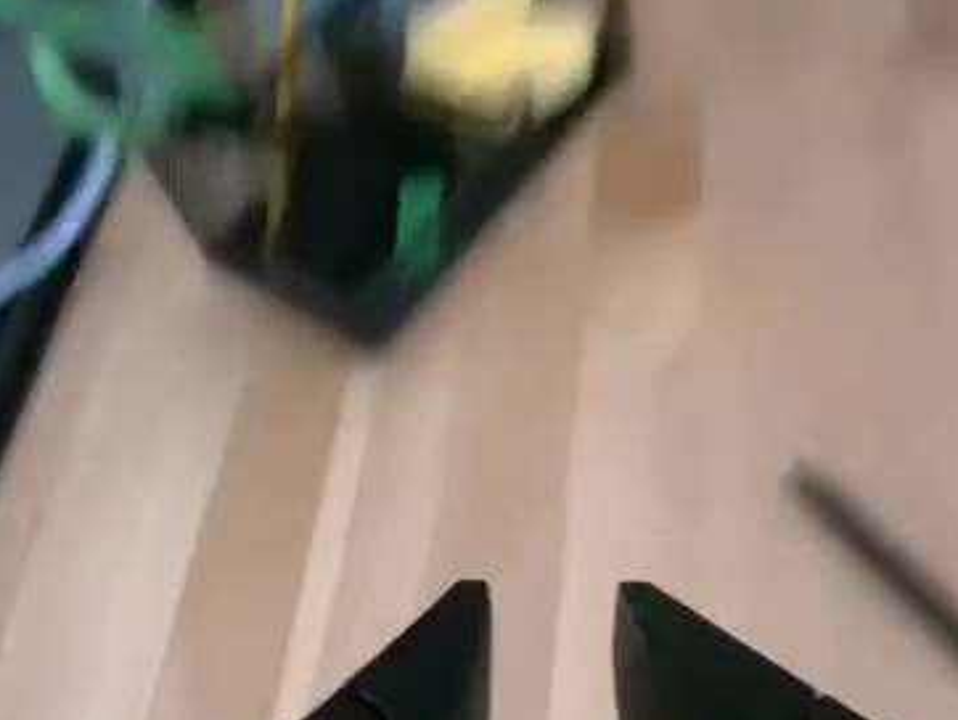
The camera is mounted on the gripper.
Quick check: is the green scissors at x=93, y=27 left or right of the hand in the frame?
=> left
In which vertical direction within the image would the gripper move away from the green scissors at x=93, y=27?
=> down
